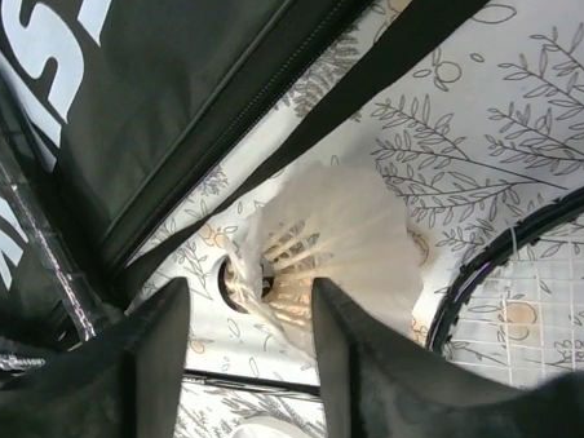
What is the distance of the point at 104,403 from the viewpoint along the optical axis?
62mm

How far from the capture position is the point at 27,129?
233 mm

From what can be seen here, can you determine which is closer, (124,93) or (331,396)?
(331,396)

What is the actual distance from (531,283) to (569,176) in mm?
39

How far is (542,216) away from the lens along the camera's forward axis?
14.4 cm

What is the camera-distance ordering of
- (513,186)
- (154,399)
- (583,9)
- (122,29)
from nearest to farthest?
(154,399), (583,9), (513,186), (122,29)

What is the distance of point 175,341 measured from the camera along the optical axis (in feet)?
0.363

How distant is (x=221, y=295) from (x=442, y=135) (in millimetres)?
129

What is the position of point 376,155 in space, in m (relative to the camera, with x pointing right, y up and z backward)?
(0.028, 0.021, -0.174)

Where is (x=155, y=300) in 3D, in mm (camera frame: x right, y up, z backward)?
(-32, -19, -117)

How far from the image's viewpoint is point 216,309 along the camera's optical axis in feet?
0.811

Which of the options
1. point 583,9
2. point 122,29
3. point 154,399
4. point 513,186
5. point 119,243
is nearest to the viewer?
point 154,399

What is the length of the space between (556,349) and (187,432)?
0.745 feet

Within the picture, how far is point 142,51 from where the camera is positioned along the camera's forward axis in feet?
0.606

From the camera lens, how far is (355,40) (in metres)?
0.156

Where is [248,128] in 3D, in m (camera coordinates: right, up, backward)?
(-0.016, 0.033, -0.187)

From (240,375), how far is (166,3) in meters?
0.183

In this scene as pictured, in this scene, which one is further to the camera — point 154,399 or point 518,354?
point 518,354

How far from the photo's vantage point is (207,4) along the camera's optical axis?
0.163 meters

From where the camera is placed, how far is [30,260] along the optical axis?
0.289 meters

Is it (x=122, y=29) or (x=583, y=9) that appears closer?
(x=583, y=9)

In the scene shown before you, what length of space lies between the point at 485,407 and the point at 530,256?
0.138 m

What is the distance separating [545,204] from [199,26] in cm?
12.3
